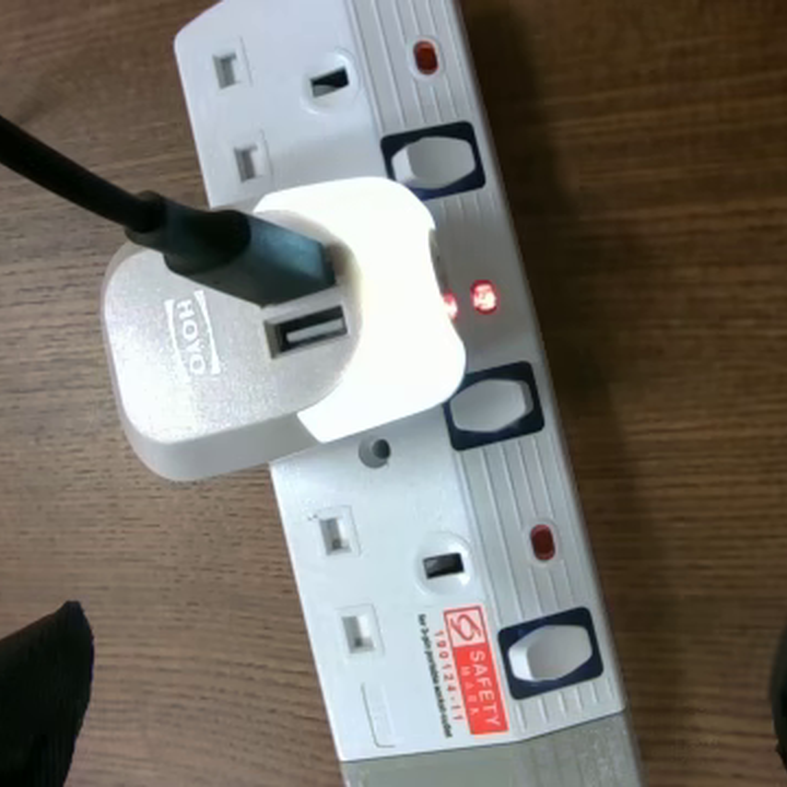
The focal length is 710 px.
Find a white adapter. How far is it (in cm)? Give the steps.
Pixel: (248, 381)
Endpoints: (112, 377), (433, 276)
Span in pixels = √((433 - 112)² + (377 - 276)²) = 337 px
Actual span ≈ 6.3 cm
Distance = focal length · actual span / span in pixels = 710 · 6.3 / 337 = 13.3 cm
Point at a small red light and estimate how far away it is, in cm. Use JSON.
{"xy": [486, 294], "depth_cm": 15.3}
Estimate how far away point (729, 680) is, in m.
0.16
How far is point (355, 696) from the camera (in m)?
0.16
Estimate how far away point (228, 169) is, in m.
0.16
